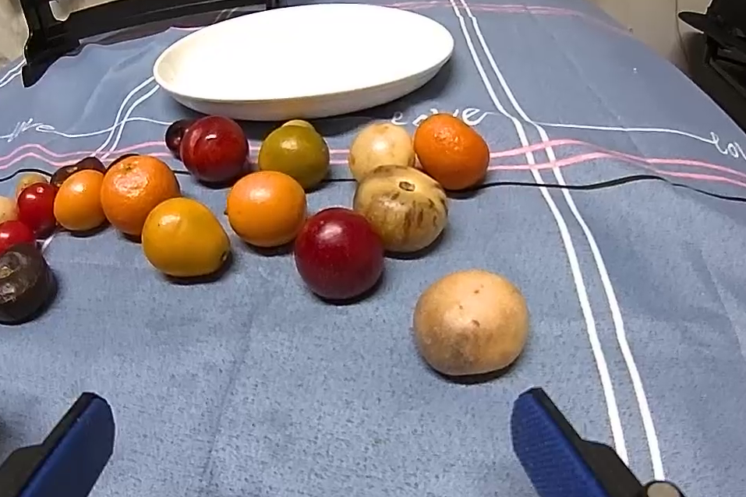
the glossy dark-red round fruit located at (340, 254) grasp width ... 4 cm
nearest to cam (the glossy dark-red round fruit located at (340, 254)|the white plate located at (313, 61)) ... The glossy dark-red round fruit
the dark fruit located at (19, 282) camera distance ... 21 cm
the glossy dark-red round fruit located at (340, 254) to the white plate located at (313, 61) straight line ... 28 cm
